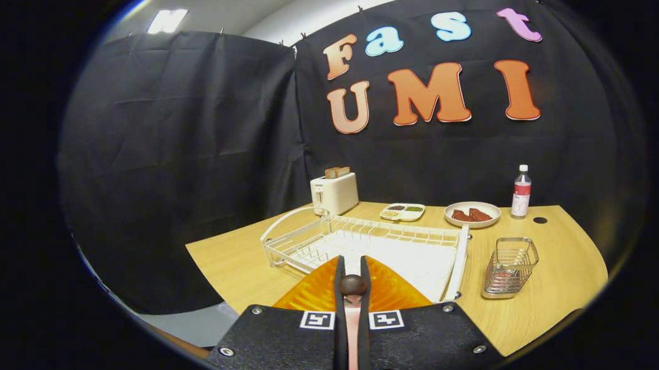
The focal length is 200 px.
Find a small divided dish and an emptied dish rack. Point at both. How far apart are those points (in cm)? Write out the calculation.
Small divided dish: at (398, 211), depth ≈ 69.8 cm
Emptied dish rack: at (423, 251), depth ≈ 40.1 cm
Difference across the image ≈ 4.6 cm
Depth difference = 69.8 - 40.1 = 29.7 cm
Total distance = √(difference across the image² + depth difference²) = √(4.6² + 29.7²) = 30.1 cm
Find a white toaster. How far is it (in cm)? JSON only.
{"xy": [335, 192], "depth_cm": 70.8}
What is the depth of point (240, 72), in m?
0.915
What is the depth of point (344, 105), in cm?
102.9
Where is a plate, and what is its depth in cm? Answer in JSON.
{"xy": [490, 210], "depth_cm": 55.7}
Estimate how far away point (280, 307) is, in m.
0.072
